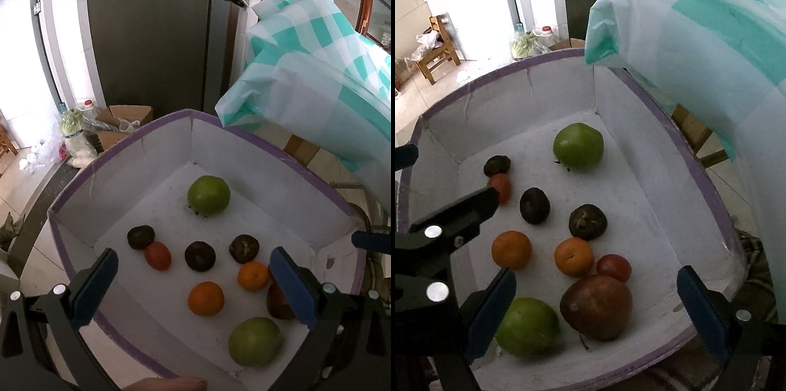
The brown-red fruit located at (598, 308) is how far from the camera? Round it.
17 centimeters.
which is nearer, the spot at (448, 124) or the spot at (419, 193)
The spot at (419, 193).
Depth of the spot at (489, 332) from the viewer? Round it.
7 centimeters.
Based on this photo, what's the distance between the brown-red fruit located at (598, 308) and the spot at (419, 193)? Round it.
23 centimeters.
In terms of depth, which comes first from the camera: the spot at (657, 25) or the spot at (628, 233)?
The spot at (657, 25).
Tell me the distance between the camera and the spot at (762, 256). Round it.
22 centimeters.
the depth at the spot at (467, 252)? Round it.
25 centimeters.
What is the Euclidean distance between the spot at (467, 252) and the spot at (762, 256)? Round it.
39 centimeters.
